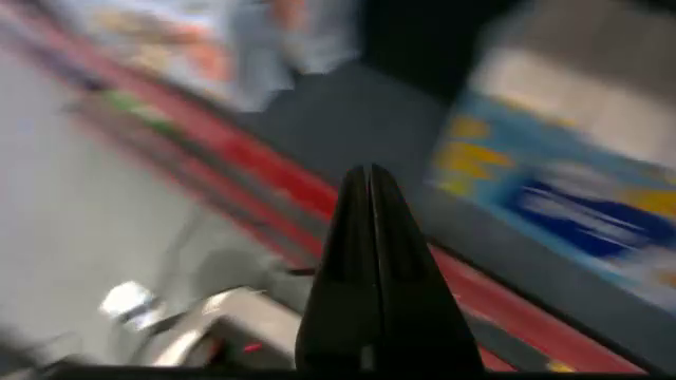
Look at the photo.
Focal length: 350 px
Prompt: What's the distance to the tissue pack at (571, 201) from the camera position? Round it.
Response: 23 cm

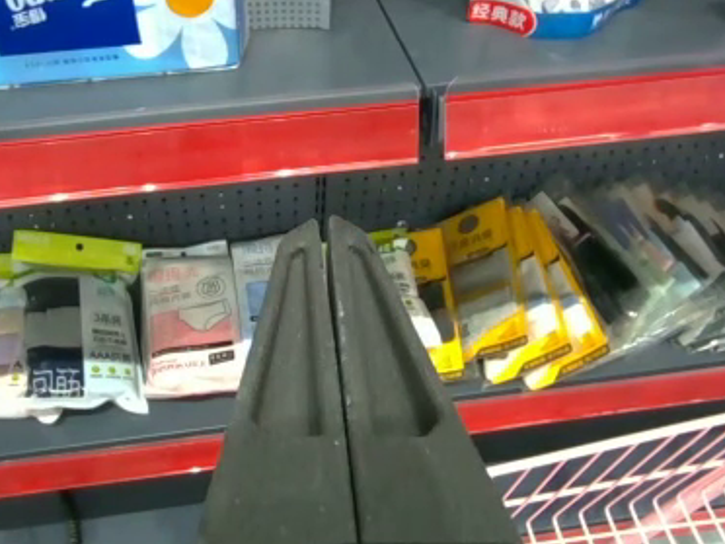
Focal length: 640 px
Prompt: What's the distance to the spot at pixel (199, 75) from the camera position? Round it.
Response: 41 cm

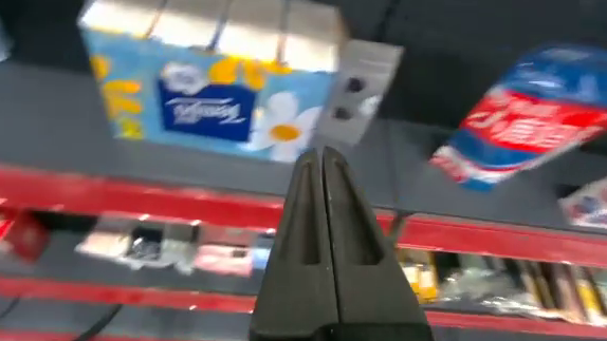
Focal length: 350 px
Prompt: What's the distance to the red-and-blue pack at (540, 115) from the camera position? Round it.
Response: 35 cm

